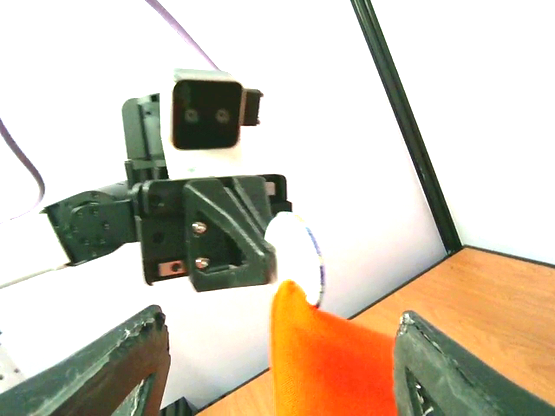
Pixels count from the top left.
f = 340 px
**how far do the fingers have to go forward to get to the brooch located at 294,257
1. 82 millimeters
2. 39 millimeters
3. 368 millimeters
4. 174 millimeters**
2.

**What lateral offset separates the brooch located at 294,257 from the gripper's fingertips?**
right by 5 millimeters

